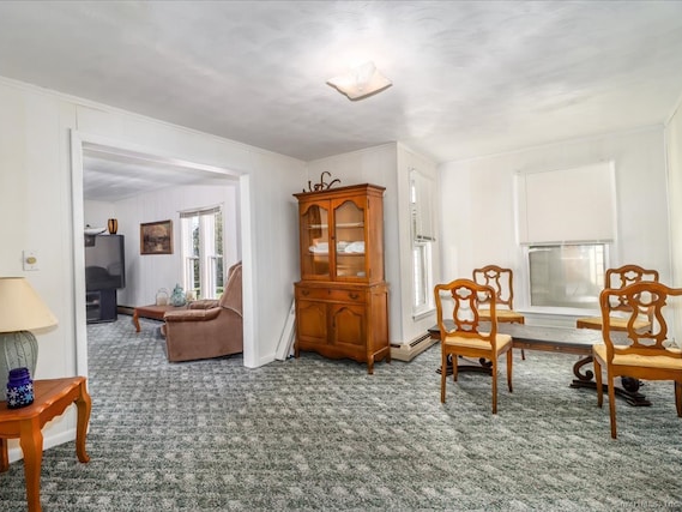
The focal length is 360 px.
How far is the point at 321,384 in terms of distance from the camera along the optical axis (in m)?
3.42

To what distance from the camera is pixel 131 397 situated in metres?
3.17

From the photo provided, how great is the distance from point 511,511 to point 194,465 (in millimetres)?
1712

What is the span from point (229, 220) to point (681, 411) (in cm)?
561

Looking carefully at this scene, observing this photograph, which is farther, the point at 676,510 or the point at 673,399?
the point at 673,399

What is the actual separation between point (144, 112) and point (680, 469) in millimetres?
4242

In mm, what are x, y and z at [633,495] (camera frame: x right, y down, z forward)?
(1448, 1190, 1855)

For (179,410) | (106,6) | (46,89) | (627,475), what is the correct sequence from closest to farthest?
1. (106,6)
2. (627,475)
3. (46,89)
4. (179,410)

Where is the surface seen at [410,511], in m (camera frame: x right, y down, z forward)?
(0.33, 1.22, 1.75)

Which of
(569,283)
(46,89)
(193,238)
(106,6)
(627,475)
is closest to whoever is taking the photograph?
(106,6)

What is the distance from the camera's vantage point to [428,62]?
233 cm

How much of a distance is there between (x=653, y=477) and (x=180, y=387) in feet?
11.4

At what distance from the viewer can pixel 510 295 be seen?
4.53m

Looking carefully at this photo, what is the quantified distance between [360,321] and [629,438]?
2.20 m

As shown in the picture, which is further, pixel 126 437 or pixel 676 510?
pixel 126 437

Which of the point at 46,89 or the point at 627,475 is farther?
the point at 46,89

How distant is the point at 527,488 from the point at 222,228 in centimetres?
534

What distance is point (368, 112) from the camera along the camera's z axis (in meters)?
3.13

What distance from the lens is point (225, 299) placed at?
446 cm

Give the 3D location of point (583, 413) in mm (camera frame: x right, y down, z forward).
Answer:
(1780, 1157, 2741)

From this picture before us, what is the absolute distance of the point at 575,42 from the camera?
7.12ft

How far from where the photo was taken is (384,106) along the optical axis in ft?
9.88

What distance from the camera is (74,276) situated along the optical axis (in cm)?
252
